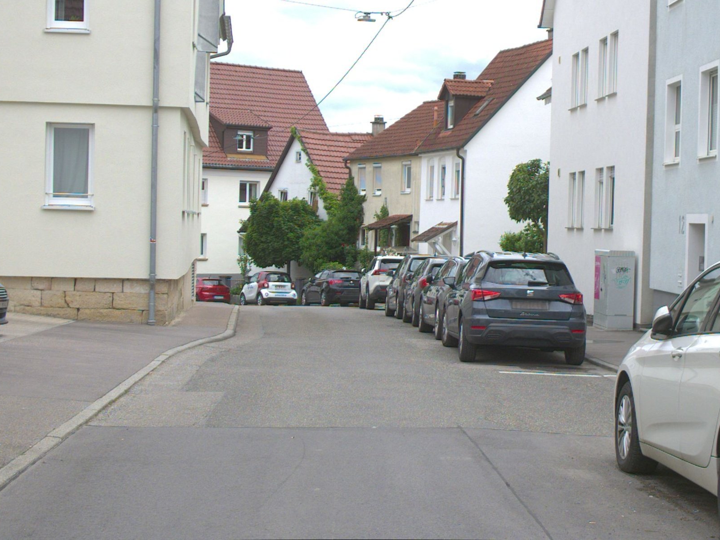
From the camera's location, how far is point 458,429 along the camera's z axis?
12.8m

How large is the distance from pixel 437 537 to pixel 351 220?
199 ft

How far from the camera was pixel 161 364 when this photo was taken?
1913 centimetres

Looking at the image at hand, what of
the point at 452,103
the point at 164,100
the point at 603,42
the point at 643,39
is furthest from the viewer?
the point at 452,103

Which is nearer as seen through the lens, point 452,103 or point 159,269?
point 159,269

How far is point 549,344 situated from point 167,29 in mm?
9771

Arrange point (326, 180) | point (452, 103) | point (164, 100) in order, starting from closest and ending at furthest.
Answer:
point (164, 100), point (452, 103), point (326, 180)

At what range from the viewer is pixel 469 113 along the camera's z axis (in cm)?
5998

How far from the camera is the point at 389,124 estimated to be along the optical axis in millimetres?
77000

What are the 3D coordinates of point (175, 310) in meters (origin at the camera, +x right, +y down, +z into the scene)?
(-3.23, 0.70, 26.96)

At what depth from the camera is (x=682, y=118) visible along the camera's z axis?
26.9 metres

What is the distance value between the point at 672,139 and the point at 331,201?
46.3 m

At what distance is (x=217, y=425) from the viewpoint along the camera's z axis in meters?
13.1

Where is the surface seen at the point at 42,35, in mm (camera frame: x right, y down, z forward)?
(-5445, -3995, 26444)

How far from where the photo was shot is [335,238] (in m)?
68.1

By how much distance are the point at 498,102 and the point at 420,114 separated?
36.0 feet

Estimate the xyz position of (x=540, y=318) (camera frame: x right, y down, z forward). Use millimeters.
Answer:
(2415, 645, 20643)

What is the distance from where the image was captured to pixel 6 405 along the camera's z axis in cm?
1357

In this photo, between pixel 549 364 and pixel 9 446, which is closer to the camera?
pixel 9 446

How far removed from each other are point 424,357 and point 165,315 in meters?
7.04

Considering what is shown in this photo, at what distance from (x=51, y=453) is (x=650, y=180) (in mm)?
20329

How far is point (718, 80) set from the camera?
24593 millimetres
